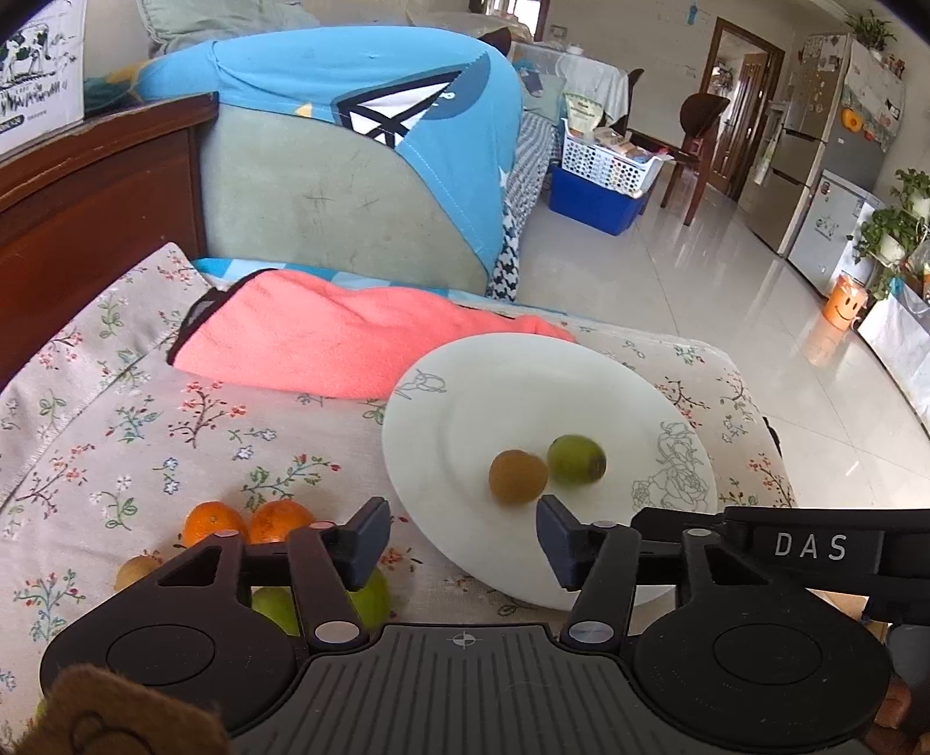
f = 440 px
Query: Does the width of the kiwi at (518, 475) exceed 7.3 cm? True or false?
Result: false
